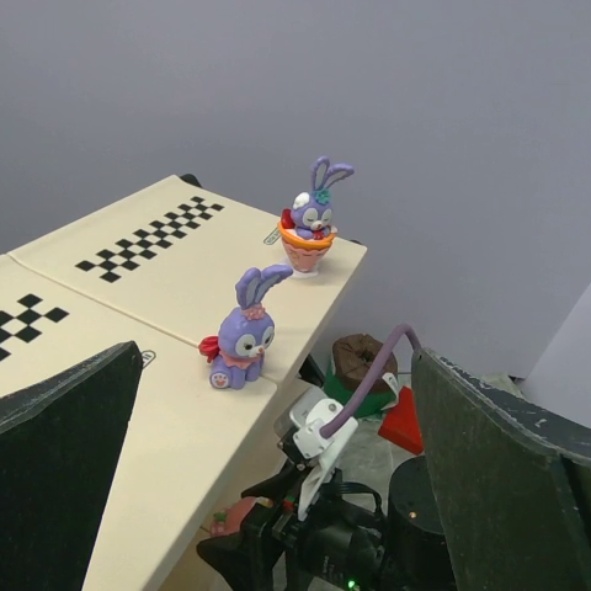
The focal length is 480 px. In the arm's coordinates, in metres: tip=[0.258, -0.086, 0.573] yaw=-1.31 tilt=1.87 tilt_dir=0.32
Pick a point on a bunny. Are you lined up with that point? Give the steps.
Bunny: pixel (235, 351)
Where the gripper would land if it went straight down: (219, 569)
Gap right in the image ≈ -0.010 m, ignoring height (the point only appears right of the landing spot because of the viewpoint)
Gap up in the image ≈ 0.111 m
Image right, in the arm's axes = (cos(yaw), sin(yaw)) = (cos(-1.31), sin(-1.31)) = (0.258, -0.966)
Image up, in the arm's axes = (-sin(yaw), cos(yaw)) = (0.966, 0.258)
Move = gap right × image right + gap up × image up = -0.010 × (0.258, -0.966) + 0.111 × (0.966, 0.258) = (0.105, 0.038) m
New position = tip + move = (0.258, -0.086) + (0.105, 0.038) = (0.363, -0.048) m
Length of the move = √(0.105² + 0.038²) = 0.112 m
Lined up (within 0.02 m)? 0.112 ≥ 0.02, so no
